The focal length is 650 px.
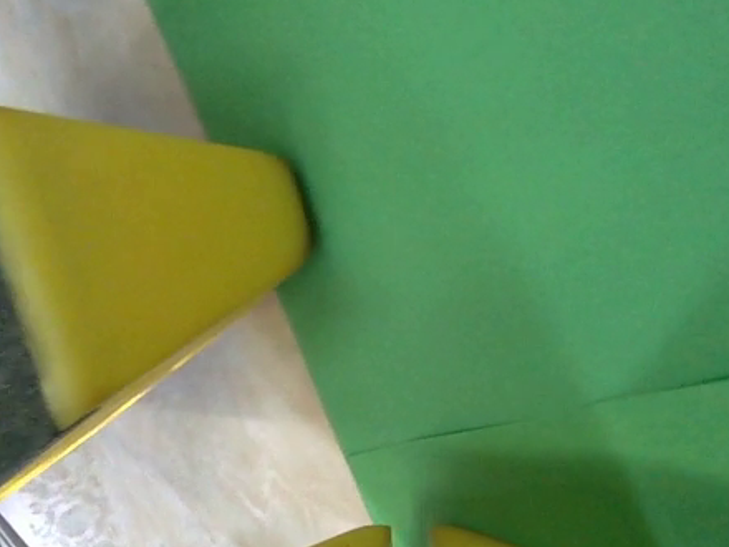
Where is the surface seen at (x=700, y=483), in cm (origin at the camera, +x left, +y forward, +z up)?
(-3.2, 5.8, -2.0)

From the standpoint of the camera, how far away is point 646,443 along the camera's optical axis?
0.202ft

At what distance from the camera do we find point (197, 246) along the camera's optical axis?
3.13 inches

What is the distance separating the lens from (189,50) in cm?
10.7

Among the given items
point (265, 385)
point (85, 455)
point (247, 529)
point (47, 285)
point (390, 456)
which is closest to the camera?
point (47, 285)

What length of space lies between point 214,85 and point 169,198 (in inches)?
1.30

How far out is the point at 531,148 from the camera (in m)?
0.063

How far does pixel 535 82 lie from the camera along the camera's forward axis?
0.061 meters

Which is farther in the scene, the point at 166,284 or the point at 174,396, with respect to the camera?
the point at 174,396

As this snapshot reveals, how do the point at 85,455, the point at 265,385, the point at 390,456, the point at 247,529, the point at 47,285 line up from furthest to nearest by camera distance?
1. the point at 85,455
2. the point at 247,529
3. the point at 265,385
4. the point at 390,456
5. the point at 47,285

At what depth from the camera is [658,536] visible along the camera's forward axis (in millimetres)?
63

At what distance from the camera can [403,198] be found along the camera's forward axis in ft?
0.259

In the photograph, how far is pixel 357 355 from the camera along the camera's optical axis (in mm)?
95

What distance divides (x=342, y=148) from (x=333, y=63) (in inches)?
0.40

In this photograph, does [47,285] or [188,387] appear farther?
[188,387]

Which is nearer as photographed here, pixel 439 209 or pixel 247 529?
pixel 439 209

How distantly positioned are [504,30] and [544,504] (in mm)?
52

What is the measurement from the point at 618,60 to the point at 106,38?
106 millimetres

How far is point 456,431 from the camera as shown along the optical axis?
83 mm

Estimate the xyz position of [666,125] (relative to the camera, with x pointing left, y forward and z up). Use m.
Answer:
(-0.025, 0.053, 0.012)

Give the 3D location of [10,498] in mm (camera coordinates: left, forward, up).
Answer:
(235, 438, -149)

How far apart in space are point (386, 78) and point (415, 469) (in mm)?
53
